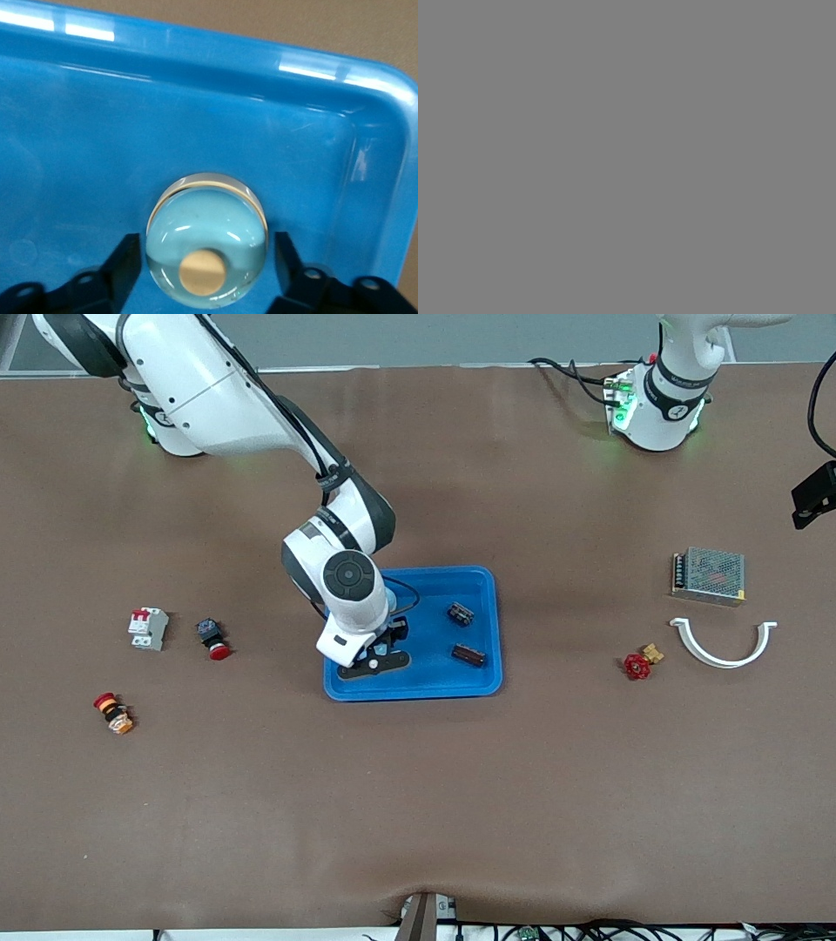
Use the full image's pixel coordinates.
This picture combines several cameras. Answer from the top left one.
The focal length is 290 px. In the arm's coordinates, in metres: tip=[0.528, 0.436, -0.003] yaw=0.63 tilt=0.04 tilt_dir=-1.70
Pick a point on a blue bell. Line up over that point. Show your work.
Blue bell: pixel (207, 245)
Spot straight below the gripper: (207, 242)
Error right in the picture ≈ 0.004 m
Error up in the picture ≈ 0.021 m
Picture right, in the arm's axes = (cos(yaw), sin(yaw)) = (cos(0.63), sin(0.63)) = (0.808, 0.589)
Picture up, in the arm's axes = (-sin(yaw), cos(yaw)) = (-0.589, 0.808)
Move = error right · picture right + error up · picture up = 0.004 · (0.808, 0.589) + 0.021 · (-0.589, 0.808) = (-0.009, 0.019) m
Target = tip + move = (0.528, 0.436) + (-0.009, 0.019) = (0.519, 0.455) m
Length of the move = √((-0.009)² + 0.019²) = 0.021 m
Lined up to begin with (within 0.02 m)? 0.021 ≥ 0.02, so no
